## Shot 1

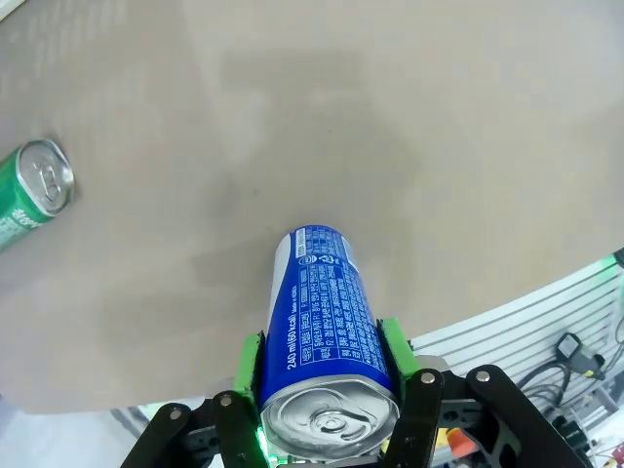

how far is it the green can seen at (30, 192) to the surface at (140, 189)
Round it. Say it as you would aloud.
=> Three inches.
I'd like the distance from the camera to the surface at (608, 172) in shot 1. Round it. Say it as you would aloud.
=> Nine inches.
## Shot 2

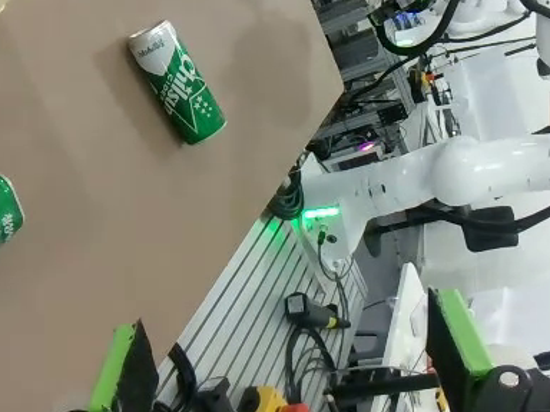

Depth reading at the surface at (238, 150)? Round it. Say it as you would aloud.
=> Twenty-seven inches.
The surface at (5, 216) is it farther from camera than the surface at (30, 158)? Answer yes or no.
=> No.
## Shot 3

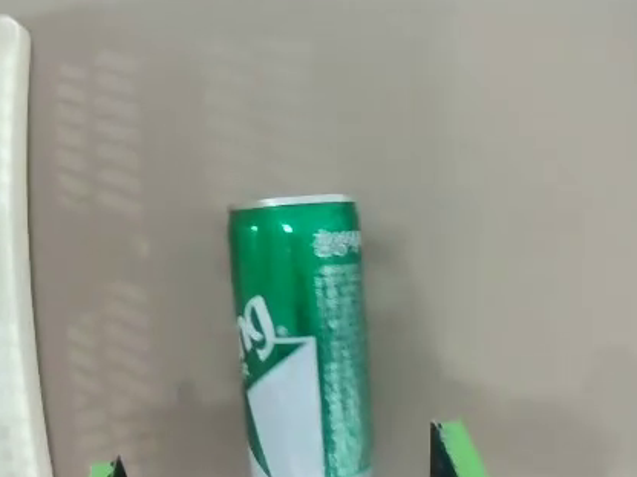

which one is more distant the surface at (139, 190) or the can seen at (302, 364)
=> The surface at (139, 190).
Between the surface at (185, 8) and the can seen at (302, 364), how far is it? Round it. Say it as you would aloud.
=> Seven inches.
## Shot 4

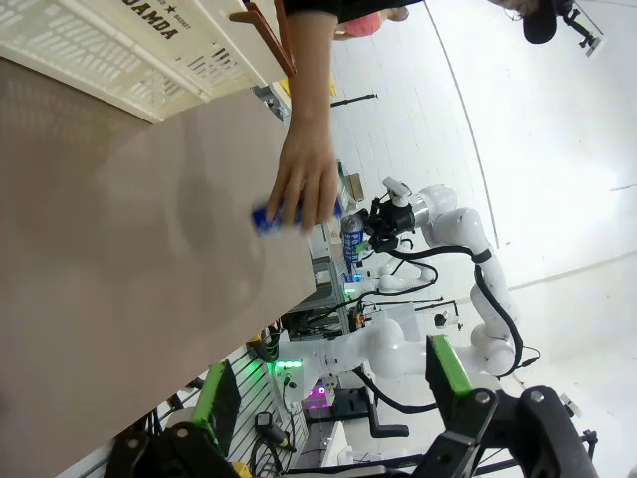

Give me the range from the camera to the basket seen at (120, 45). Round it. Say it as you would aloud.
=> Ten inches.
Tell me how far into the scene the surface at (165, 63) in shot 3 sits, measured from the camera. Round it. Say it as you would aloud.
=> Ten inches.
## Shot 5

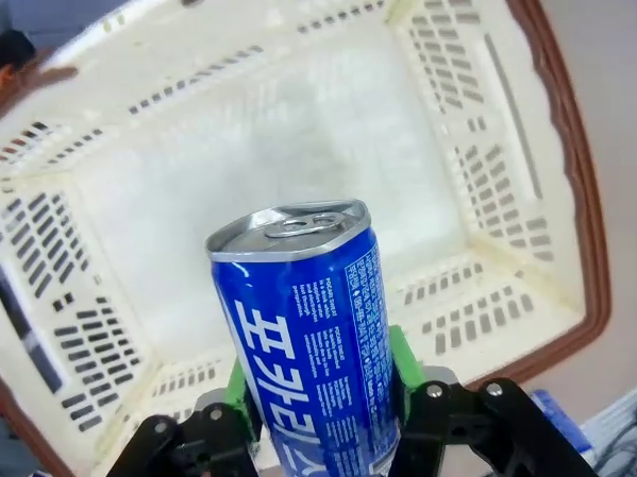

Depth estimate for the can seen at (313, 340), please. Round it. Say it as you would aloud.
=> Four inches.
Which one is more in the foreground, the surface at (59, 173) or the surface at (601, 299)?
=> The surface at (601, 299).
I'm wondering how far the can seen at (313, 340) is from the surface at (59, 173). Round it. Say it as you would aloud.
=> Fourteen inches.
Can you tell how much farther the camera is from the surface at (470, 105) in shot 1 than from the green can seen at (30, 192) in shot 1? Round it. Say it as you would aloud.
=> Two inches.
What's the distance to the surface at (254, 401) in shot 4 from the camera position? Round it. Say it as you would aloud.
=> Thirty-five inches.
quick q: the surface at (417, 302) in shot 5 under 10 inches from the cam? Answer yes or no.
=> No.
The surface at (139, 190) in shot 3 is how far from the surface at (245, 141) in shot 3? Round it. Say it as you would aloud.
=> Two inches.
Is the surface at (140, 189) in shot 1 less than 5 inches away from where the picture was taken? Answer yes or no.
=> No.
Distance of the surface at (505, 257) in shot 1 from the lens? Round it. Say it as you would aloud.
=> Ten inches.
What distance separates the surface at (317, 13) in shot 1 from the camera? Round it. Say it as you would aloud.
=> Seven inches.
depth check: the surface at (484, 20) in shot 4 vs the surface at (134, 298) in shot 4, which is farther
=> The surface at (484, 20) in shot 4.
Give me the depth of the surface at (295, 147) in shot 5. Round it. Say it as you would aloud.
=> Fourteen inches.
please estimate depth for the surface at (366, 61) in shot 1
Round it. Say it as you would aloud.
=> Seven inches.
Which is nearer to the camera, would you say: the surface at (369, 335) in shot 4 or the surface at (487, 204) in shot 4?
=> The surface at (369, 335) in shot 4.
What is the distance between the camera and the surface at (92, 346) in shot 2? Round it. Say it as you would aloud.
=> Sixteen inches.
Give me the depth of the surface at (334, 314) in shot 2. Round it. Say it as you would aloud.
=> Forty-three inches.
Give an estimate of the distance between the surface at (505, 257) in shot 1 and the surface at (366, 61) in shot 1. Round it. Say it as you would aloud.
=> Seven inches.
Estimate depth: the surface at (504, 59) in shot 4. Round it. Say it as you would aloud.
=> One hundred forty-five inches.
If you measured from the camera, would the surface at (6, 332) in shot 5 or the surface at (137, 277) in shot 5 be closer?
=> The surface at (6, 332) in shot 5.
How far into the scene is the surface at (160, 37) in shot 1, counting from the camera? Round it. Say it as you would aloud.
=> Seven inches.
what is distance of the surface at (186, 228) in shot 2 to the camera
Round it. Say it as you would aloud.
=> Twenty-two inches.
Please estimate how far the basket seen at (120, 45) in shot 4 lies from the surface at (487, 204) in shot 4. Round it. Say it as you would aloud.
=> One hundred seventy-one inches.
